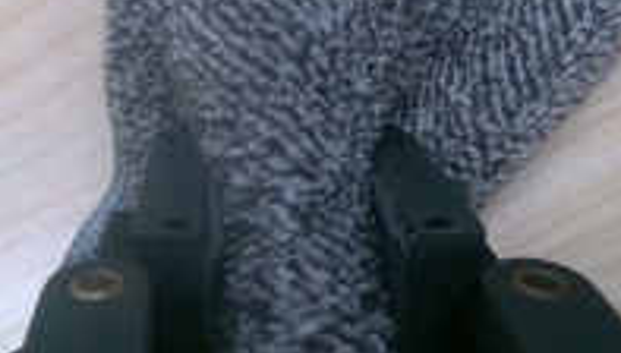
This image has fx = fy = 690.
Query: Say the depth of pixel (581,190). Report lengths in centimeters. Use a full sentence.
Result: Pixel (581,190) has a depth from the camera of 13.5 cm.
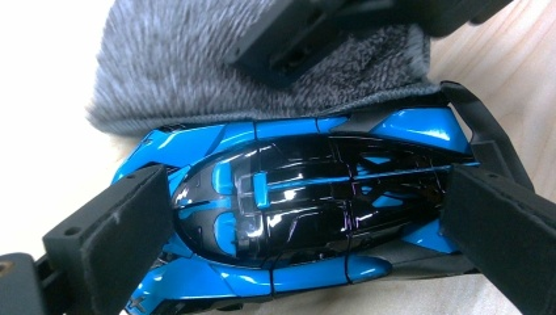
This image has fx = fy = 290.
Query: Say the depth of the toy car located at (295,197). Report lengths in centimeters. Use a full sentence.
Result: The toy car located at (295,197) has a depth from the camera of 8.9 cm.
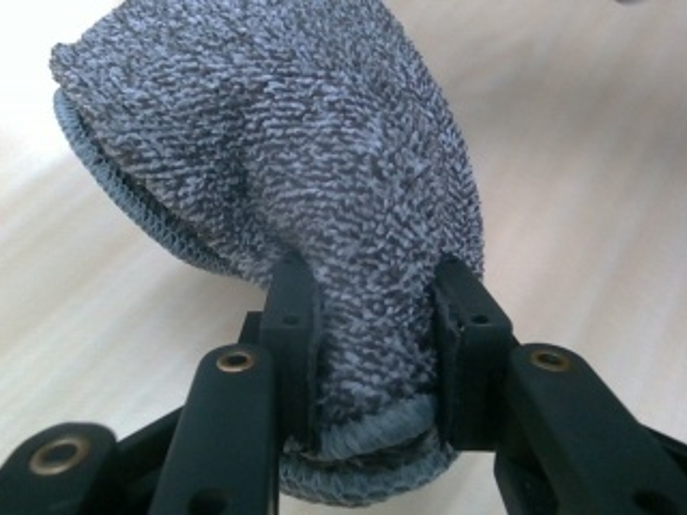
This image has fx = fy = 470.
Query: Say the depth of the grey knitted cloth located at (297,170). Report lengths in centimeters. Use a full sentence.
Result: The grey knitted cloth located at (297,170) has a depth from the camera of 9.0 cm.
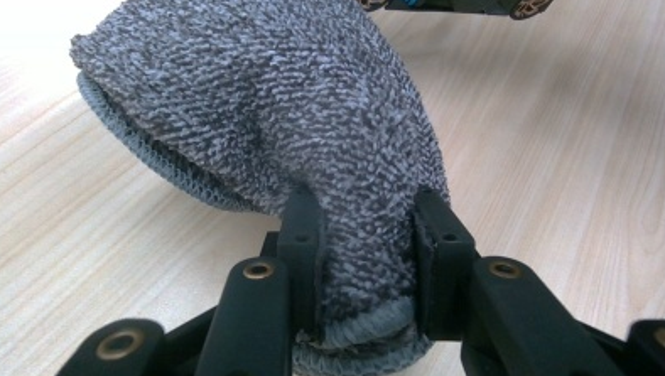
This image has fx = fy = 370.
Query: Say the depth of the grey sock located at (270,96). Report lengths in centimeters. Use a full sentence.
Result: The grey sock located at (270,96) has a depth from the camera of 9.4 cm.
